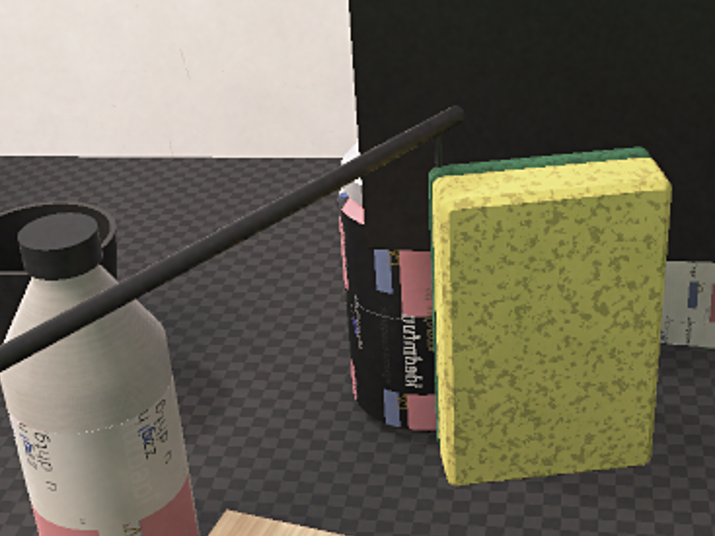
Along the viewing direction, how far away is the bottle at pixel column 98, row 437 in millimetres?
495 millimeters
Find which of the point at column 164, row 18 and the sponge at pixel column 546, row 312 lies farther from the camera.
The point at column 164, row 18
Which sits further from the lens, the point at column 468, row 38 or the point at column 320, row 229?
The point at column 320, row 229
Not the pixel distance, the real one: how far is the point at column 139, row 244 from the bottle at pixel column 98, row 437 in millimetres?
367 millimeters
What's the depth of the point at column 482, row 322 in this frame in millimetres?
352 millimeters
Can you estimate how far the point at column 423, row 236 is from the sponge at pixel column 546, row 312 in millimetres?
196 millimeters
